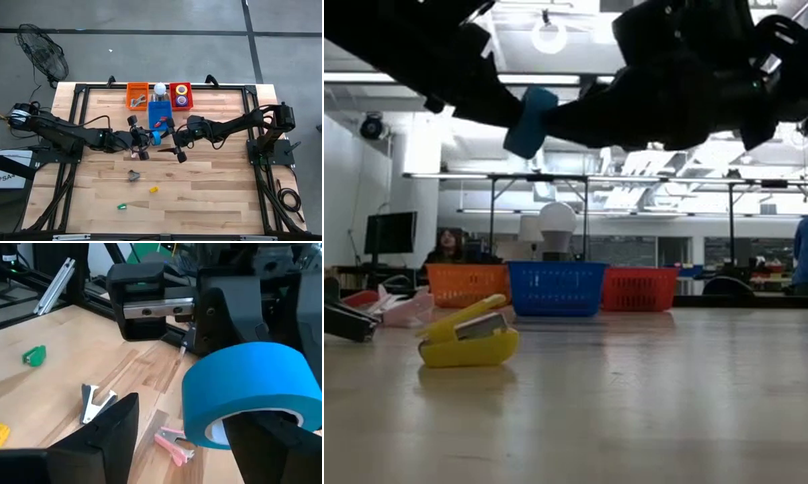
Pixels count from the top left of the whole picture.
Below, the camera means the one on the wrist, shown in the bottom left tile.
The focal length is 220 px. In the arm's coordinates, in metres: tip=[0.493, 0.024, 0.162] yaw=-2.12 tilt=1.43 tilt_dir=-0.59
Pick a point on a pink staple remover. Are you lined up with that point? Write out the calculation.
Pink staple remover: at (172, 442)
Spot straight below the gripper: (183, 400)
Error right in the image ≈ 0.043 m (as if seen from straight overhead; perspective puts the point's pixel left of the landing spot)
Error up in the image ≈ 0.102 m (as if seen from straight overhead; perspective puts the point's pixel below the landing spot)
Image right, in the arm's axes = (cos(yaw), sin(yaw)) = (cos(-2.12), sin(-2.12)) = (-0.522, -0.853)
Image up, in the arm's axes = (-sin(yaw), cos(yaw)) = (0.853, -0.522)
Move = error right * image right + error up * image up = 0.043 * (-0.522, -0.853) + 0.102 * (0.853, -0.522) = (0.065, -0.090) m
Target = tip + move = (0.493, 0.024) + (0.065, -0.090) = (0.558, -0.066) m
Distance to move = sqrt(0.065^2 + (-0.090)^2) = 0.111 m
Lined up (within 0.02 m)? 0.111 >= 0.02, so no
